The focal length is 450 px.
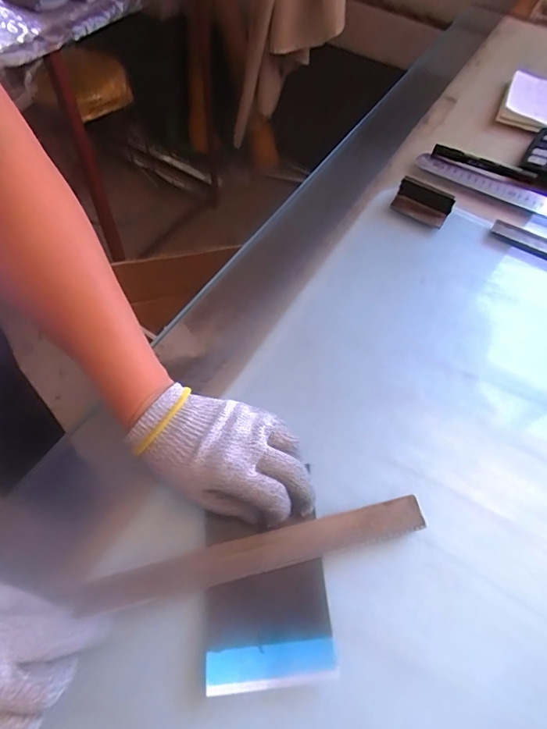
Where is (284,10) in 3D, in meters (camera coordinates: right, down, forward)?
(0.031, -0.983, 1.256)

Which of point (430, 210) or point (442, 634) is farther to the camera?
point (430, 210)

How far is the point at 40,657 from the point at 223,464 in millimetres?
158

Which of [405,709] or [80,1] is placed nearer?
[405,709]

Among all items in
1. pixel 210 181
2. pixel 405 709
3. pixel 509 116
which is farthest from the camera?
pixel 210 181

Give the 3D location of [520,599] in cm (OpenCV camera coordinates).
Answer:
(20.3, 19.2, 37.1)

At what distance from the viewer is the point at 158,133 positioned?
1742 mm

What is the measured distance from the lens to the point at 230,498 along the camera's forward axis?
347mm

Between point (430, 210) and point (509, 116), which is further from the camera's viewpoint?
point (509, 116)

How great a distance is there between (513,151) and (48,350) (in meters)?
1.255

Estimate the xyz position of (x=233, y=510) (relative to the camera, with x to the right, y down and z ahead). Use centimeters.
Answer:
(-3.1, 11.4, 35.3)

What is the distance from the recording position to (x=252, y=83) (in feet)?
5.001

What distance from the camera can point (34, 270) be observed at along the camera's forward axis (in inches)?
12.48

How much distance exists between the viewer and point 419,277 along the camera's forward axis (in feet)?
1.760

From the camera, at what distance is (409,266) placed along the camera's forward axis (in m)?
0.546

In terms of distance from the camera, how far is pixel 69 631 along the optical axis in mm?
287

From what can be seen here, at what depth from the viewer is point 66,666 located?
0.283 metres

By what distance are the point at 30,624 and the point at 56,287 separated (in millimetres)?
219

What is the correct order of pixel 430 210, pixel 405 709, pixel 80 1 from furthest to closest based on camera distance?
pixel 80 1
pixel 430 210
pixel 405 709

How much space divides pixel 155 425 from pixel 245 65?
1.570m

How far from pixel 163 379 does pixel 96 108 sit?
1351 millimetres

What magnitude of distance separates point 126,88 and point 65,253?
1359mm

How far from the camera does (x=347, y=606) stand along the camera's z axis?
352mm
